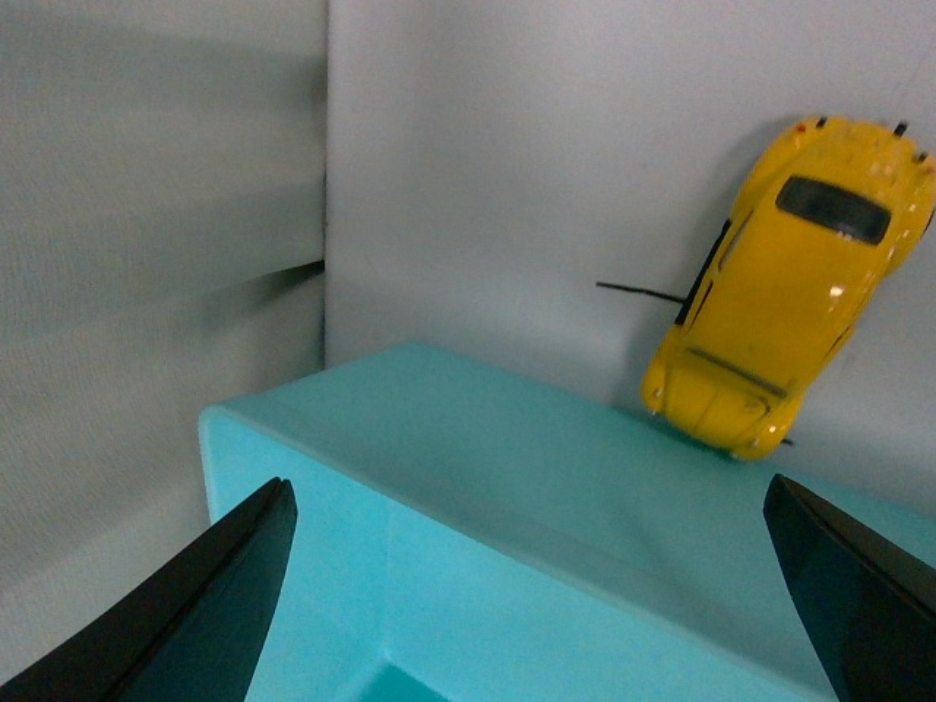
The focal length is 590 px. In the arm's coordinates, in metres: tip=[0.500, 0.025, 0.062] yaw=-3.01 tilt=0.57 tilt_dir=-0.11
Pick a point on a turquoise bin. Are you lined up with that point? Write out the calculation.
Turquoise bin: at (512, 540)
Where the gripper would land: (677, 313)
Offset right in the picture ~ -0.009 m
Offset up in the picture ~ -0.031 m
Picture right, in the arm's axes = (cos(yaw), sin(yaw)) = (cos(-3.01), sin(-3.01)) = (-0.991, -0.131)
Picture up, in the arm's axes = (-sin(yaw), cos(yaw)) = (0.131, -0.991)
Move = offset right * picture right + offset up * picture up = -0.009 * (-0.991, -0.131) + (-0.031) * (0.131, -0.991) = (0.005, 0.032) m
Target = tip + move = (0.500, 0.025) + (0.005, 0.032) = (0.505, 0.057) m
Distance to move = sqrt(0.005**2 + 0.032**2) = 0.032 m
Lined up (within 0.02 m)? 0.032 >= 0.02, so no
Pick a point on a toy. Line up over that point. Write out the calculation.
Toy: at (834, 205)
Where the gripper would land: (677, 313)
Offset right in the picture ~ 0.037 m
Offset up in the picture ~ 0.041 m
Picture right, in the arm's axes = (cos(yaw), sin(yaw)) = (cos(-3.01), sin(-3.01)) = (-0.991, -0.131)
Picture up, in the arm's axes = (-sin(yaw), cos(yaw)) = (0.131, -0.991)
Move = offset right * picture right + offset up * picture up = 0.037 * (-0.991, -0.131) + 0.041 * (0.131, -0.991) = (-0.031, -0.045) m
Target = tip + move = (0.500, 0.025) + (-0.031, -0.045) = (0.469, -0.020) m
Distance to move = sqrt((-0.031)**2 + (-0.045)**2) = 0.055 m
Lined up before the move (within 0.02 m)? 0.055 >= 0.02, so no
